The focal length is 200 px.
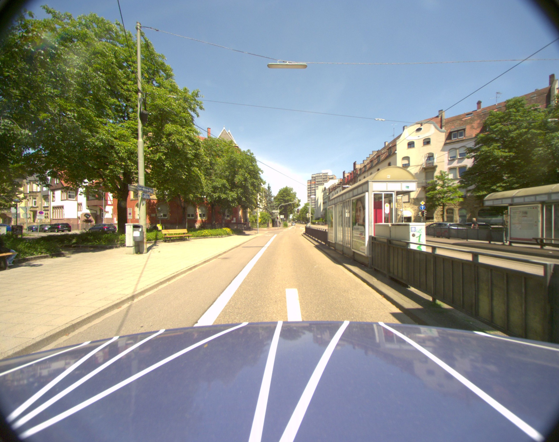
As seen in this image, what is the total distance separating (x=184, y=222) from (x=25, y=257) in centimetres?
2558

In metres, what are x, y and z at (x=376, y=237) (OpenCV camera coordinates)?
(2.61, 0.38, 5.36)

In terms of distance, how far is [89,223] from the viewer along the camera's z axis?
4195 centimetres

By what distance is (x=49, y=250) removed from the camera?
24.6 feet

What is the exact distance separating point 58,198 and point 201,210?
33373 millimetres

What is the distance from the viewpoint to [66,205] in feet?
134

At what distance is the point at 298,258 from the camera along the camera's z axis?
8892 mm

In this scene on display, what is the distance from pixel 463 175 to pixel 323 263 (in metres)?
25.7

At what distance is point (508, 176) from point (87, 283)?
98.1 ft

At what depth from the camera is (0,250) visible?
5412 mm

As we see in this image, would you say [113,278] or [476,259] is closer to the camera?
[113,278]

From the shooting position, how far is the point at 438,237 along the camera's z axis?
15.4 m

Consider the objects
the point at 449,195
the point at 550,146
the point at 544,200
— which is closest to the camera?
the point at 544,200

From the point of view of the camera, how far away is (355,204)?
21.6 ft

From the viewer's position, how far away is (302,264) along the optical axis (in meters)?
7.63

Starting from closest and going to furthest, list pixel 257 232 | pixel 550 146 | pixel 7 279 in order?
pixel 7 279, pixel 550 146, pixel 257 232

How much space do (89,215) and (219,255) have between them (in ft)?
162

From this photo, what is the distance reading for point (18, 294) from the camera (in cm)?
423

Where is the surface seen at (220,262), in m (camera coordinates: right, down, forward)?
(-2.52, 1.67, 8.25)

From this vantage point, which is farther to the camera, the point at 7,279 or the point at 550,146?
the point at 550,146

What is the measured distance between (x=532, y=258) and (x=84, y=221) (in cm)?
6164

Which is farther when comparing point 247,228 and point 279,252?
point 247,228

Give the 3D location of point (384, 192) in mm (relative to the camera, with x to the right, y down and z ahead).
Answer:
(2966, -865, 5596)
